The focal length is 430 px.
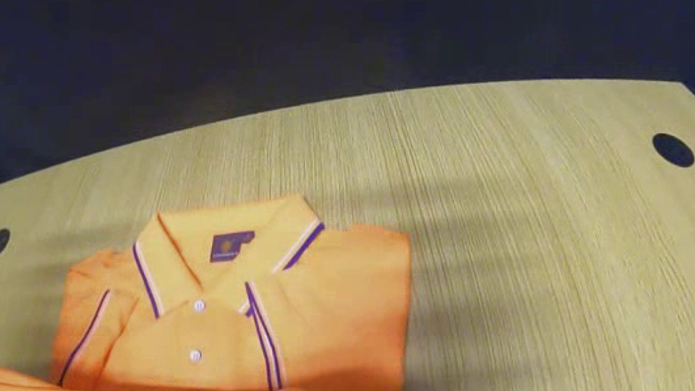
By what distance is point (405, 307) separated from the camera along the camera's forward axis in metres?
0.286

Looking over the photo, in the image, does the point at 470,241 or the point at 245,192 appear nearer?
the point at 470,241

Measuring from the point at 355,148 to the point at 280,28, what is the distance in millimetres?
155

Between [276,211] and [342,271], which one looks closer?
[342,271]

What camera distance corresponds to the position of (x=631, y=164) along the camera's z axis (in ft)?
1.181

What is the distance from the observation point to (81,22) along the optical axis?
1.061 feet

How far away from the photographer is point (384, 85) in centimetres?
46.2

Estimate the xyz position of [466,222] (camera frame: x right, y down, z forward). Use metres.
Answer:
(0.098, 0.023, 0.337)

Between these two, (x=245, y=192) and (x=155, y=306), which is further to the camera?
(x=245, y=192)

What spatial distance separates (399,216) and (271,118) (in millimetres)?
228

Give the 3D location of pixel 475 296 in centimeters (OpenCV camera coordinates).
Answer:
(9.5, 7.9, 28.7)

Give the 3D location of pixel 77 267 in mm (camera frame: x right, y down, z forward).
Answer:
(-266, 75, 350)

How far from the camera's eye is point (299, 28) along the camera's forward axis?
1.249 feet

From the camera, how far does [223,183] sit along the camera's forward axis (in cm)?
41.6

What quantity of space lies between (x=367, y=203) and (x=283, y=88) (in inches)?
7.32

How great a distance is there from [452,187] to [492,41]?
0.193 metres

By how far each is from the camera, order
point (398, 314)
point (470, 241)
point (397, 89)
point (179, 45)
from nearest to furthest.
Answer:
point (398, 314), point (470, 241), point (179, 45), point (397, 89)

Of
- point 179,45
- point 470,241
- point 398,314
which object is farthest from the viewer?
point 179,45

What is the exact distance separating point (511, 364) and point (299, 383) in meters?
0.144

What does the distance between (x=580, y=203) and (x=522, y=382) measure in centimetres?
18.7

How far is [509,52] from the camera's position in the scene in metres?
0.418

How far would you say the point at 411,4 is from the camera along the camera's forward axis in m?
0.362

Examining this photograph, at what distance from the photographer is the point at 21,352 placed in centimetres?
28.5
